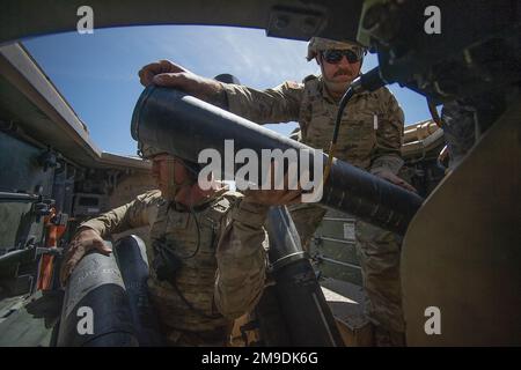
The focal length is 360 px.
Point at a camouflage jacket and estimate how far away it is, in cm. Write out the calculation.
Location: (206, 266)
Edge pixels: (123, 206), (259, 296)
Apparent size = √((259 - 123)² + (296 - 206)²) = 163 px
Actual size ≈ 55.5 cm
Depth = focal length × actual size / apparent size = 360 × 55.5 / 163 = 122.6 cm
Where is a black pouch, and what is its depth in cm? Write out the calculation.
Location: (166, 263)
Edge pixels: (158, 241), (170, 280)
Apparent size = √((170 - 158)² + (280 - 241)²) = 41 px
Actual size ≈ 13.6 cm
Depth = focal length × actual size / apparent size = 360 × 13.6 / 41 = 119.4 cm
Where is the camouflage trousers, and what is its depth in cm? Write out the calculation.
Location: (372, 268)
Edge pixels: (315, 205), (404, 343)
Apparent size = √((404 - 315)² + (343 - 205)²) = 164 px
Actual size ≈ 59.7 cm
Depth = focal length × actual size / apparent size = 360 × 59.7 / 164 = 131.0 cm
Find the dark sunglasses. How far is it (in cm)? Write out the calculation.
Location: (338, 56)
Edge pixels: (322, 54), (361, 56)
Apparent size = √((361 - 322)² + (56 - 54)²) = 39 px
Actual size ≈ 14.8 cm
Depth = focal length × actual size / apparent size = 360 × 14.8 / 39 = 136.6 cm
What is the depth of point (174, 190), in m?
1.402
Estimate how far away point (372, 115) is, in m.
1.438
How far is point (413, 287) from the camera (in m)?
0.568
